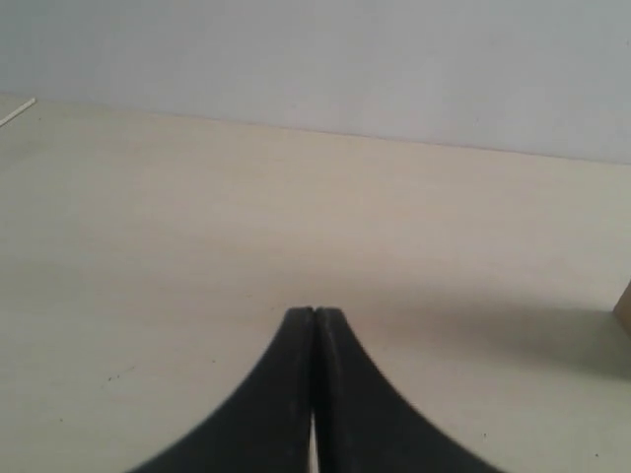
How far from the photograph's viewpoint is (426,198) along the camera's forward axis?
0.548 meters

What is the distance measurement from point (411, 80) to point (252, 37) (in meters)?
0.210

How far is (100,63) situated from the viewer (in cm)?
63.0

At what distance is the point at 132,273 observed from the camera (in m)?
0.394

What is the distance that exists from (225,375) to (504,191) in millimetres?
409

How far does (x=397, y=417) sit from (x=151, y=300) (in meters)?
0.330

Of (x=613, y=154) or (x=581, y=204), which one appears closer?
(x=581, y=204)

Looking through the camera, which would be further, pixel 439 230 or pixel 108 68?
pixel 108 68

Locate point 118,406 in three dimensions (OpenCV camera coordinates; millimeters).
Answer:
(-117, 116, 295)

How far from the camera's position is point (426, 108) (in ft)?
2.151

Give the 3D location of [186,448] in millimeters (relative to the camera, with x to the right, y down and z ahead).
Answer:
(-16, 30, 62)

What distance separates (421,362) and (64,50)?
57.1 centimetres

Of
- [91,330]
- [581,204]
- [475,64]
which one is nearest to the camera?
[91,330]

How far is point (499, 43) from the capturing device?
0.603m

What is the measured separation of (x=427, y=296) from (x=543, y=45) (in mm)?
386

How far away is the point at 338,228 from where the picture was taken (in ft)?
1.569

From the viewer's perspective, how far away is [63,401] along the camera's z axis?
29.5 cm

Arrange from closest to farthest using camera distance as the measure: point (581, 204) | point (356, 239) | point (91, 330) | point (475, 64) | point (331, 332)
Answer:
point (331, 332) < point (91, 330) < point (356, 239) < point (581, 204) < point (475, 64)

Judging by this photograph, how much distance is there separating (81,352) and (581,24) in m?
0.628

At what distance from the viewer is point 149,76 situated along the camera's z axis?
638 mm

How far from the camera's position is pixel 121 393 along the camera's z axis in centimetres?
30.3

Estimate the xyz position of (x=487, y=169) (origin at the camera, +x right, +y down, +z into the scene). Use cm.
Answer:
(22.4, -5.7, 62.6)
